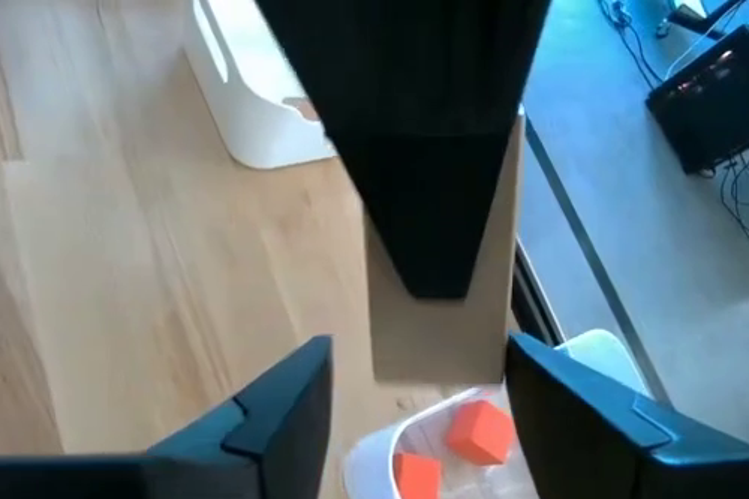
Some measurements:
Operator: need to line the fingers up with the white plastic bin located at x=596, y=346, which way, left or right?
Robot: right
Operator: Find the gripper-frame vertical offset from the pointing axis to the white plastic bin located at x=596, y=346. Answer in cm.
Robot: down 11.5 centimetres
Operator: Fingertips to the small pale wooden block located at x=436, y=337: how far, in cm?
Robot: 1.1 centimetres
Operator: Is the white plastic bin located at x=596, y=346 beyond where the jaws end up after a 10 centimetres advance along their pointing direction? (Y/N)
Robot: Y
